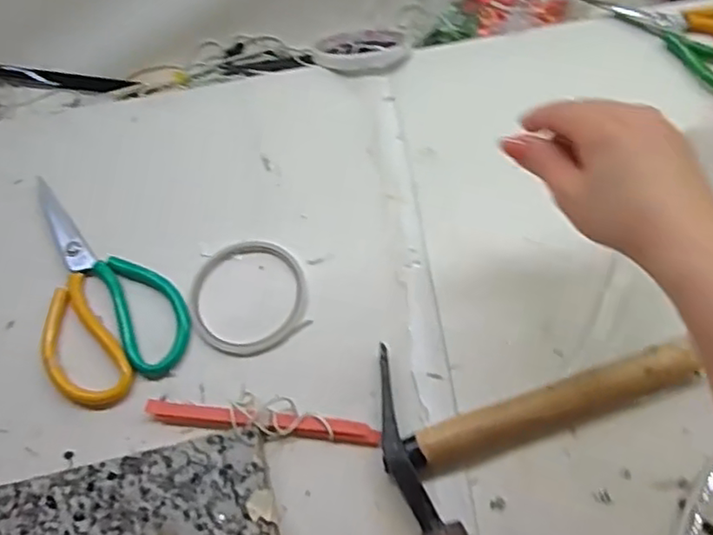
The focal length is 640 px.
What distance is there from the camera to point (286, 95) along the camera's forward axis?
1.816 ft

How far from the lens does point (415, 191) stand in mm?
521

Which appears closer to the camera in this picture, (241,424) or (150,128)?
(241,424)

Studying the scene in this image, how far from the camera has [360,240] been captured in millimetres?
500

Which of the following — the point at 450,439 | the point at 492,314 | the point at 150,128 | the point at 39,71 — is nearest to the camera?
the point at 450,439

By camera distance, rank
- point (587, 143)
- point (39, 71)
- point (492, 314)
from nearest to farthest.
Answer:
point (587, 143) → point (492, 314) → point (39, 71)

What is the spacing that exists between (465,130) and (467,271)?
5.24 inches

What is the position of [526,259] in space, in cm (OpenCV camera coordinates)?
(13.3, -0.6, 49.7)

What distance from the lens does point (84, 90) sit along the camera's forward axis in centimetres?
61.5

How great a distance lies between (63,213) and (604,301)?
0.428 meters

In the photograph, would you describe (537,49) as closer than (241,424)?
No

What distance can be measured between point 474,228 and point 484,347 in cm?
9.8

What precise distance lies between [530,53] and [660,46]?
11.1 centimetres

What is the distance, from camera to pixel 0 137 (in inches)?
21.32

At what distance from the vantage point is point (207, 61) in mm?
615

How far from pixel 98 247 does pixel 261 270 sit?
0.131m

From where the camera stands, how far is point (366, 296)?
48.2 cm

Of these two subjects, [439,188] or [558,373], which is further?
[439,188]

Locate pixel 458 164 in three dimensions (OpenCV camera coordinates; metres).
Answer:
(0.086, -0.087, 0.536)

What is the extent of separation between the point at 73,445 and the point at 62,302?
0.107m

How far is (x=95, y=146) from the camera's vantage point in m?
0.540

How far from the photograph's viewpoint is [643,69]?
551 millimetres

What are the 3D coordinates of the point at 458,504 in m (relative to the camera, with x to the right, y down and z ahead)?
(0.068, 0.158, 0.425)
